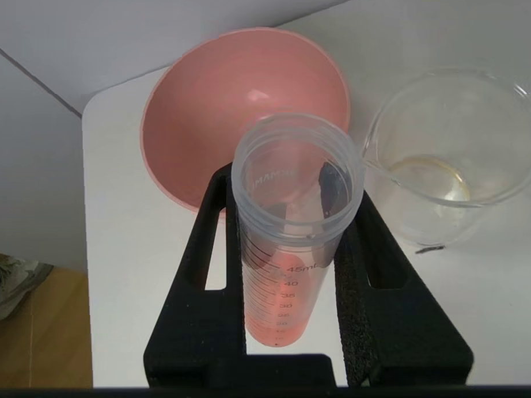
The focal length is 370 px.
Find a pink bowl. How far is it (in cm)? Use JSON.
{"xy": [259, 73], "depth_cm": 31.0}
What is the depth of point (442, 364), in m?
0.063
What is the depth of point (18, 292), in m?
1.172
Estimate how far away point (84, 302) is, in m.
1.162
